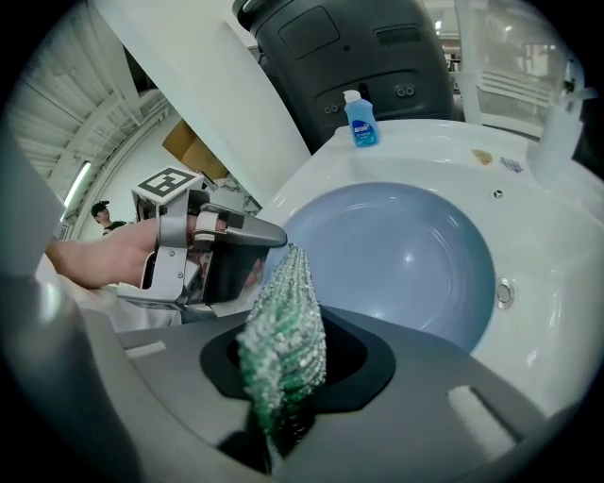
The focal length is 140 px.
- closest to lens, the point at 234,157 or the bottle @ 360,119: The bottle @ 360,119.
- closest to lens, the point at 391,149 or the point at 226,180: The point at 391,149.
- closest to lens, the point at 193,274 or the point at 276,228: The point at 193,274.
- sensor-to-point at 391,170 distance: 22.4 centimeters.
- camera depth of the point at 395,165: 21.2 centimeters.
